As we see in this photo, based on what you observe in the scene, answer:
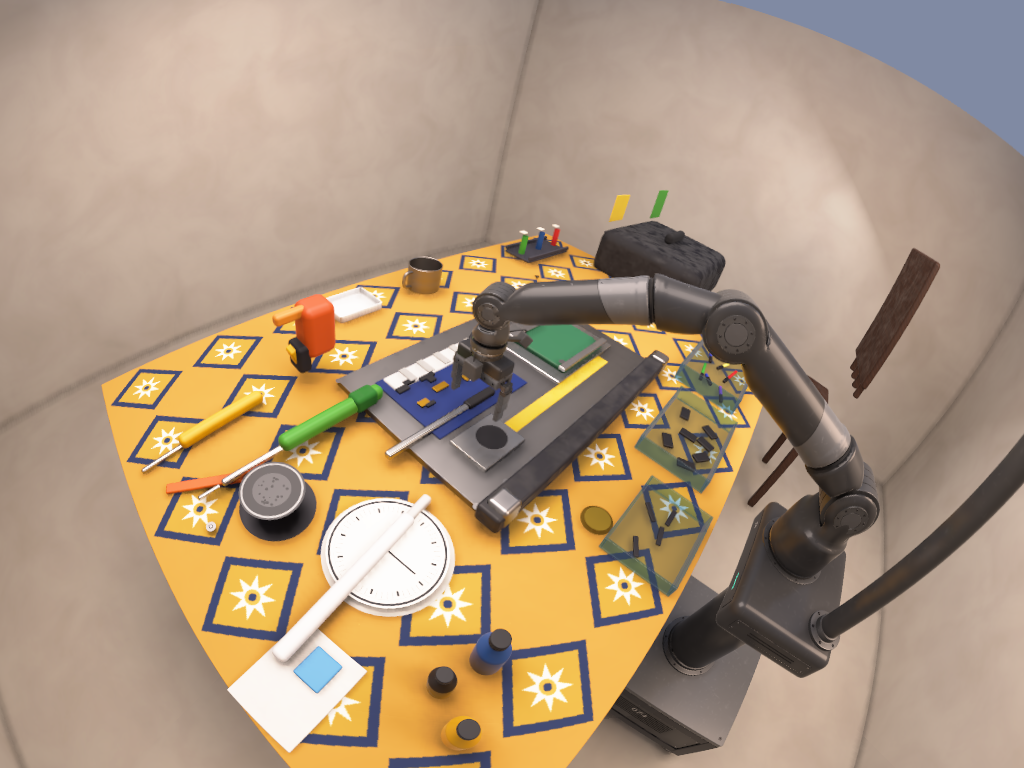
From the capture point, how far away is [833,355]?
7.497 ft

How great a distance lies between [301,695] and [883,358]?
202.4cm

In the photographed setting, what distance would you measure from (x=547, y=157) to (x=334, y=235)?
1.720m

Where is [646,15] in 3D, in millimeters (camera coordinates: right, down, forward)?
(907, -2485, 2068)

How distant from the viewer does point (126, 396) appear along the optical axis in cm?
74.6

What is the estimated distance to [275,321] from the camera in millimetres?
789

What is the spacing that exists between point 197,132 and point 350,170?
1.022m

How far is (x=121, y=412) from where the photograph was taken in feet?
2.328

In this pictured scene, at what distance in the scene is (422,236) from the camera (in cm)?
315.8

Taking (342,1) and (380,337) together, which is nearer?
(380,337)

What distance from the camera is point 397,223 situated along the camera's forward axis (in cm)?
288.5

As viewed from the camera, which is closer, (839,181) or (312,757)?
(312,757)

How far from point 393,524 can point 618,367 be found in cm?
79.3

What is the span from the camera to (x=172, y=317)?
1868 millimetres

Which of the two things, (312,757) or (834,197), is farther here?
(834,197)

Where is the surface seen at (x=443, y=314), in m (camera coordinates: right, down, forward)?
(-0.206, -0.209, 1.280)

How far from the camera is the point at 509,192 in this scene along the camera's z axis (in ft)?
11.173

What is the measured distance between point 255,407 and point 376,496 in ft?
1.190

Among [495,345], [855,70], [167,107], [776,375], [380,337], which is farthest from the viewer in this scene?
[855,70]

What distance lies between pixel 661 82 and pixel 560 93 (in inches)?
31.61

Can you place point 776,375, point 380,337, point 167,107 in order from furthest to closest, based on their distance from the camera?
point 167,107 > point 380,337 > point 776,375

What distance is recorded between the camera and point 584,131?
2.770m

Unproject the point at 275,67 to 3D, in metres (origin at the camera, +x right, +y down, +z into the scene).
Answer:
(-1.198, -1.603, 1.543)
